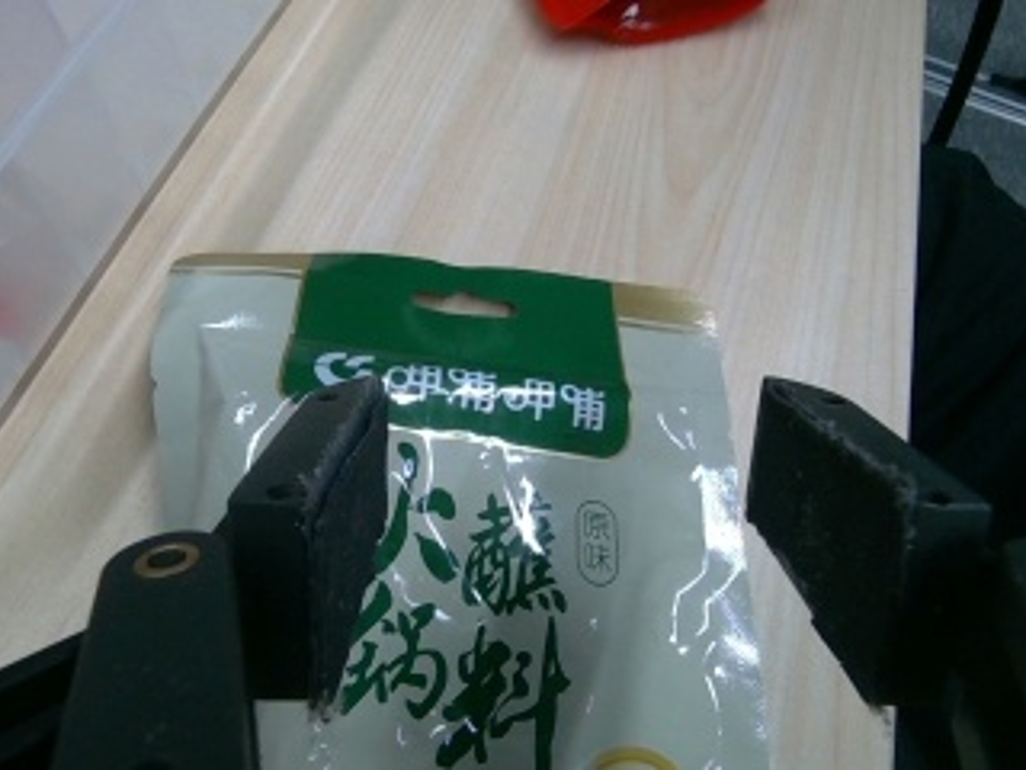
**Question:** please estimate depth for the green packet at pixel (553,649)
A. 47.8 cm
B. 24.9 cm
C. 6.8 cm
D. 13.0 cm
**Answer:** D.

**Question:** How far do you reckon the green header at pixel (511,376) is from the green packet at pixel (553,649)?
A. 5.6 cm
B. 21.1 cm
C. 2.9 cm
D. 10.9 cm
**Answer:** A.

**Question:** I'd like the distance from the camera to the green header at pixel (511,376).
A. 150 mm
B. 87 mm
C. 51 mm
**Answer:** A.

